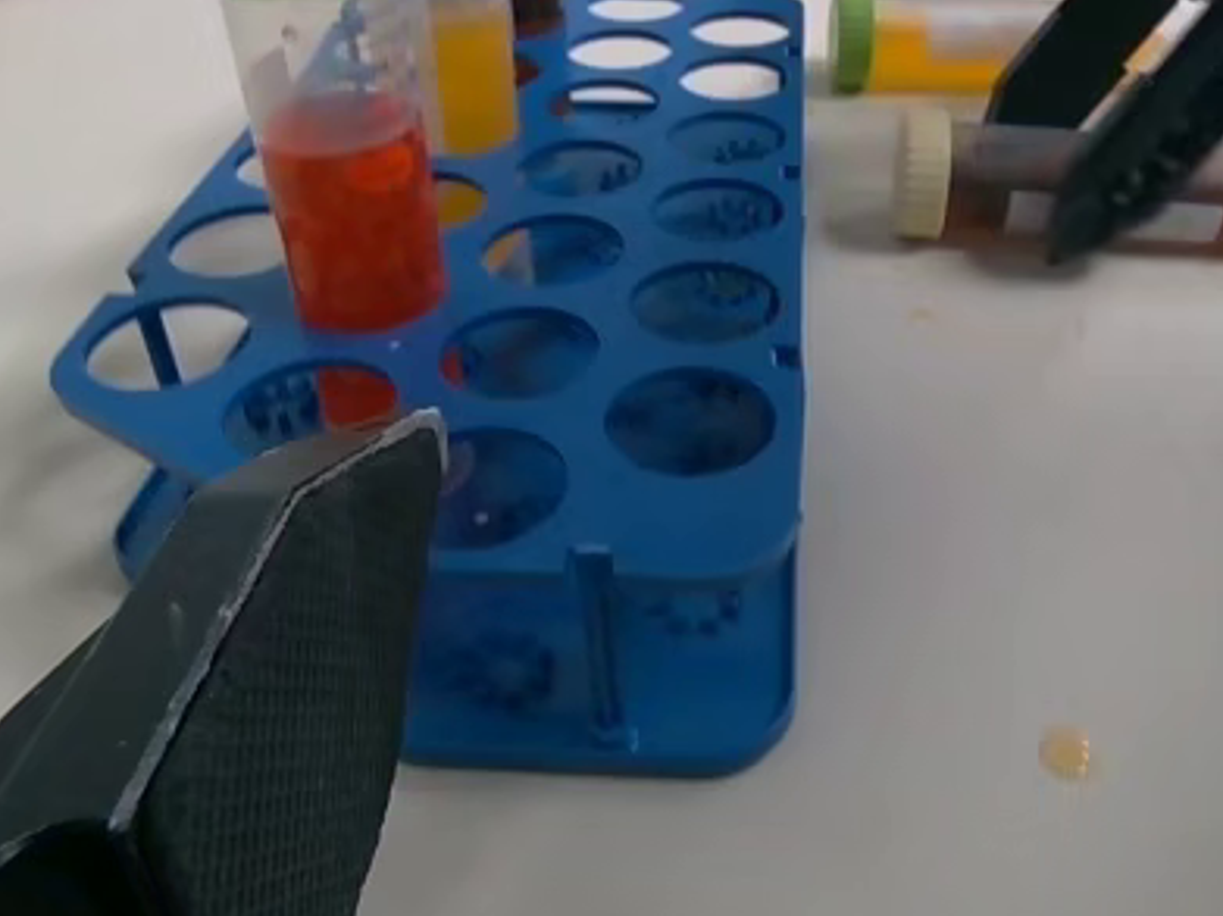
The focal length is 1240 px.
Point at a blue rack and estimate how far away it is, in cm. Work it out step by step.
Position in the image: (608, 354)
Edge pixels: (55, 364), (802, 384)
Span in pixels = √((802 - 55)² + (384 - 364)²) = 747 px
True span ≈ 12.8 cm
Distance = focal length × true span / span in pixels = 1240 × 12.8 / 747 = 21.2 cm
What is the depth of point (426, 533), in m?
0.099
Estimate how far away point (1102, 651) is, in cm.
21.4
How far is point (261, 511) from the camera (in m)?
0.074
